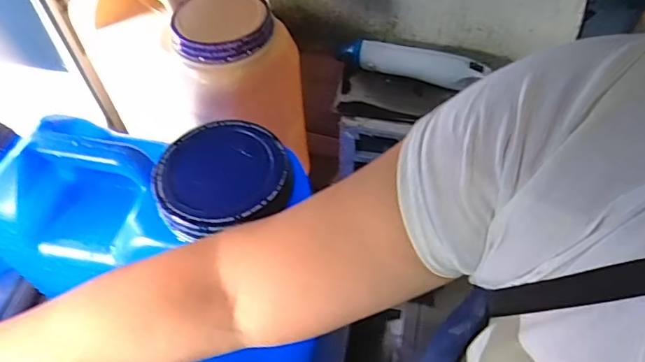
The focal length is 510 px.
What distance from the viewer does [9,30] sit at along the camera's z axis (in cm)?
105.0

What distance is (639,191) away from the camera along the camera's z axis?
0.708 feet

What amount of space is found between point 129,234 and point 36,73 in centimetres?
96.5

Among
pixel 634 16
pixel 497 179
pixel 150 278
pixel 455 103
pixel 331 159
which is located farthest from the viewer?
pixel 634 16

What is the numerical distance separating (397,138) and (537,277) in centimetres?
47.2

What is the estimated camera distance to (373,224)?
296 millimetres

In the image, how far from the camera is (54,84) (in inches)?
49.65

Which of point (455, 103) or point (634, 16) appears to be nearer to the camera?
point (455, 103)

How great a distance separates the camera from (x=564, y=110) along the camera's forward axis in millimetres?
230

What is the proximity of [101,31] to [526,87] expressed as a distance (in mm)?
641

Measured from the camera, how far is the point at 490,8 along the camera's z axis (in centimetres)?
71.6

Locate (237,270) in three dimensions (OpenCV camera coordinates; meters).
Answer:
(-0.054, 0.056, 0.325)

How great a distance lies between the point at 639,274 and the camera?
8.30 inches

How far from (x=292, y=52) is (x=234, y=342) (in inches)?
17.00

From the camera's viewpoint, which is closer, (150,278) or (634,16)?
(150,278)

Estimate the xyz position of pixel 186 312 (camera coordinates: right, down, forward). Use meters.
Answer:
(-0.086, 0.084, 0.326)

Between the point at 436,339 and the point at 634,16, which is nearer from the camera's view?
the point at 436,339

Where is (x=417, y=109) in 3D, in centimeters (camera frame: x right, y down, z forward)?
(13.4, -10.2, 72.9)

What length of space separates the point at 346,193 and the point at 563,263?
13.0 cm

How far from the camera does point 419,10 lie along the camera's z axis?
0.746m

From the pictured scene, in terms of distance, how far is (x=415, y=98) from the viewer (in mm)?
745

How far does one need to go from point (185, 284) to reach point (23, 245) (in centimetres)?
26.8

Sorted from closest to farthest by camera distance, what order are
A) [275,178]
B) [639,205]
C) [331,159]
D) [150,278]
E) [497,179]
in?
[639,205] < [497,179] < [150,278] < [275,178] < [331,159]
